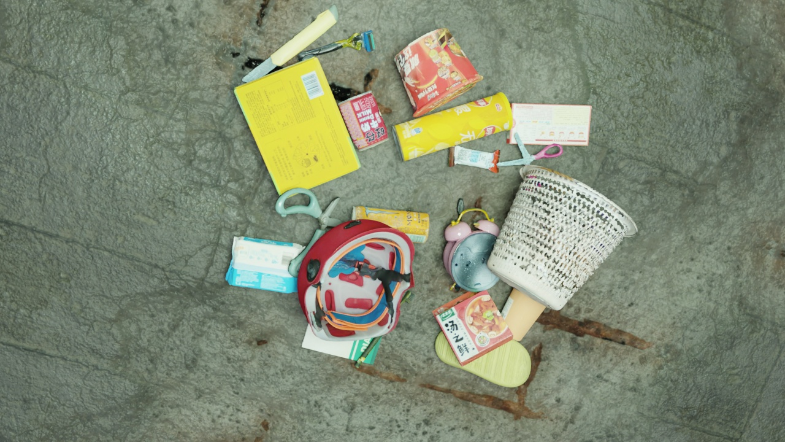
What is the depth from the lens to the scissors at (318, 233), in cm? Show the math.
Edge pixels: (296, 188), (296, 277)
Physical size parallel to the image plane ≈ 16.0 cm
Apparent size = 277 − 188 = 89 px
Focal length ≈ 560 px
Depth = focal length × physical size ÷ apparent size = 560 × 16.0 ÷ 89 = 100.7 cm
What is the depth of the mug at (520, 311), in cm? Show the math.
Edge pixels: (536, 301), (513, 339)
Physical size parallel to the image plane ≈ 8.9 cm
Apparent size = √((536 − 513)² + (339 − 301)²) = 44 px
Depth = focal length × physical size ÷ apparent size = 560 × 8.9 ÷ 44 = 113.3 cm
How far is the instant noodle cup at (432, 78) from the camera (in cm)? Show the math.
Edge pixels: (413, 116), (481, 76)
Physical size parallel to the image plane ≈ 13.9 cm
Apparent size = √((481 − 413)² + (116 − 76)²) = 79 px
Depth = focal length × physical size ÷ apparent size = 560 × 13.9 ÷ 79 = 98.5 cm
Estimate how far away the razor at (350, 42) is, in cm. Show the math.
Edge pixels: (298, 57), (374, 40)
Physical size parallel to the image plane ≈ 14.1 cm
Apparent size = √((374 − 298)² + (57 − 40)²) = 78 px
Depth = focal length × physical size ÷ apparent size = 560 × 14.1 ÷ 78 = 101.2 cm
